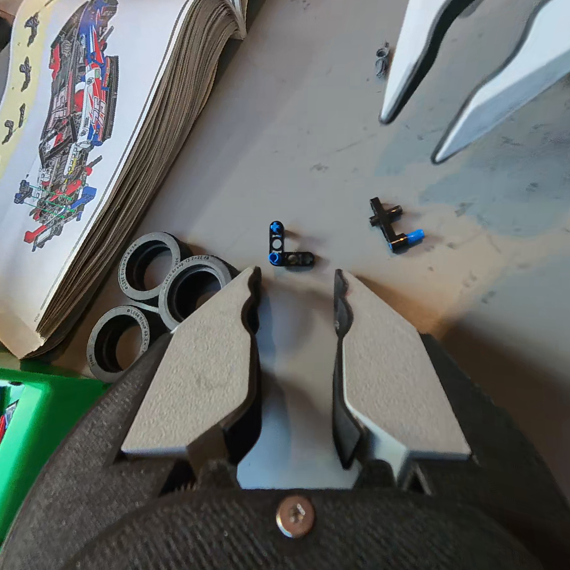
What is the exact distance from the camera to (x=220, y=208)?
19.5 cm

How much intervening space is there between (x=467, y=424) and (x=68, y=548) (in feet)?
0.253

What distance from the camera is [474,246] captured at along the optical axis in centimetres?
14.0

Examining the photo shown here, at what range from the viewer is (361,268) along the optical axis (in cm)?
15.4

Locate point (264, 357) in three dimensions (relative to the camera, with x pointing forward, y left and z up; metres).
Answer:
(0.156, 0.010, -0.038)

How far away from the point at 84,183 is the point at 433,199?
206mm

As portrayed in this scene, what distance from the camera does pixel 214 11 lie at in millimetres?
207

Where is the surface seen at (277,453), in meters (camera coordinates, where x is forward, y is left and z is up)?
(0.140, 0.003, -0.079)

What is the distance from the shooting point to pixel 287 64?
0.214 meters

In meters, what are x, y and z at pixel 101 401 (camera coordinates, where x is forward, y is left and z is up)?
(0.074, 0.043, -0.028)

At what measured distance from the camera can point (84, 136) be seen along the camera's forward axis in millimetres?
219

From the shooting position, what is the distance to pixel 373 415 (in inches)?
2.65

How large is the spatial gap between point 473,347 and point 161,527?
129mm

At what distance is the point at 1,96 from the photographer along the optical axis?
0.320 metres

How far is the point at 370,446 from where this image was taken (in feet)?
0.215
